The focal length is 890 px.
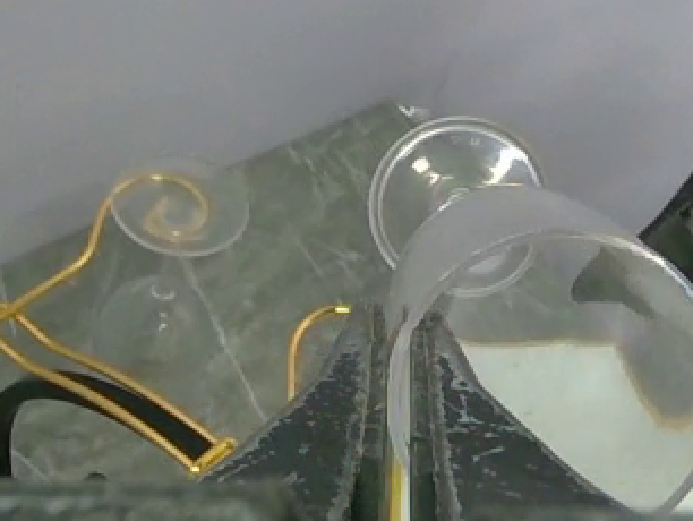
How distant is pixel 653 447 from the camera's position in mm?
165

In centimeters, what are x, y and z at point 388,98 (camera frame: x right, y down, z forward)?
(4.7, -18.0, 97.7)

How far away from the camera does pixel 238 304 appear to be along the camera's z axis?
0.766 m

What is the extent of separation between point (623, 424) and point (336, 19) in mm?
665

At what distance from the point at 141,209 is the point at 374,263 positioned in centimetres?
40.8

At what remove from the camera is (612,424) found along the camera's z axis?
170 millimetres

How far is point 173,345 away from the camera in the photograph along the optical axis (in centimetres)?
72.1

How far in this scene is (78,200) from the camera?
28.73 inches

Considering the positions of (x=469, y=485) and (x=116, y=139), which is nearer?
(x=469, y=485)

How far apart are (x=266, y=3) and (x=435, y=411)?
64.5 centimetres

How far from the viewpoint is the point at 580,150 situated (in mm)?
913

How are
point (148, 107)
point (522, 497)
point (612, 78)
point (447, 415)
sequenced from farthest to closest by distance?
point (612, 78) → point (148, 107) → point (447, 415) → point (522, 497)

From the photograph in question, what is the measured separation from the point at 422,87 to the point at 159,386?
0.486m

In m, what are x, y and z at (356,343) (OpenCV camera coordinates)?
(0.002, 0.011, 0.123)

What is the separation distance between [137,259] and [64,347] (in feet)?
0.322

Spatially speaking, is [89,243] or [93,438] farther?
[89,243]

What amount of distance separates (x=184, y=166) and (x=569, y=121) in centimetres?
54.4

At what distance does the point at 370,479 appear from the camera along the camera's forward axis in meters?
0.082

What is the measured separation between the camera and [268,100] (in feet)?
2.672

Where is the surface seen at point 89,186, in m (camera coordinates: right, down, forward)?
(-0.205, -0.060, 0.726)

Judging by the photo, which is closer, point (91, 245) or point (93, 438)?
point (93, 438)

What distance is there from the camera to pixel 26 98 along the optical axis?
1.980 ft

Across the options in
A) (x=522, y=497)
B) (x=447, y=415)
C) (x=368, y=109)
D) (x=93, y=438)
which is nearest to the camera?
(x=522, y=497)
